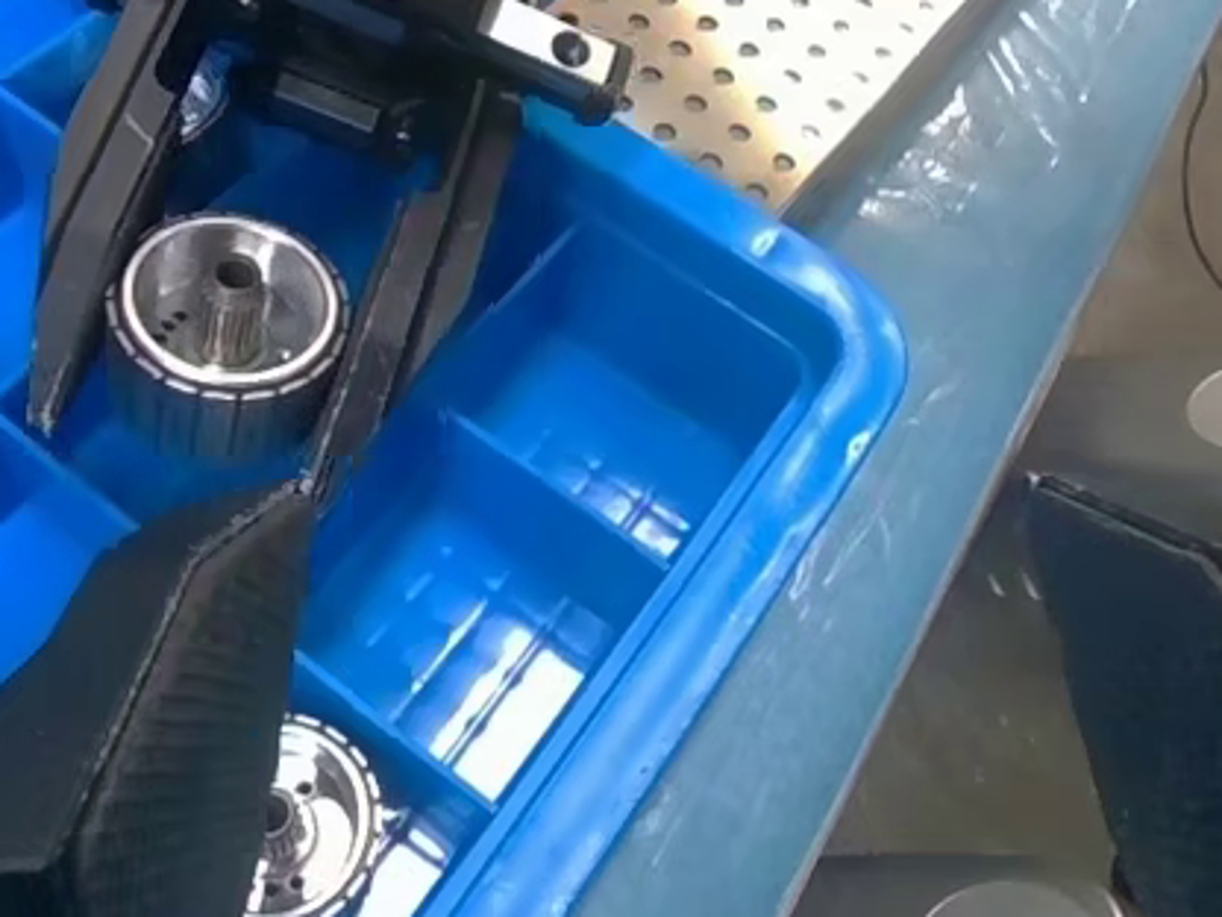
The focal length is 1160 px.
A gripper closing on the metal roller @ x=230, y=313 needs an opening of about 3.5 centimetres.
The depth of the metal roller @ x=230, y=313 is 17.2 centimetres.
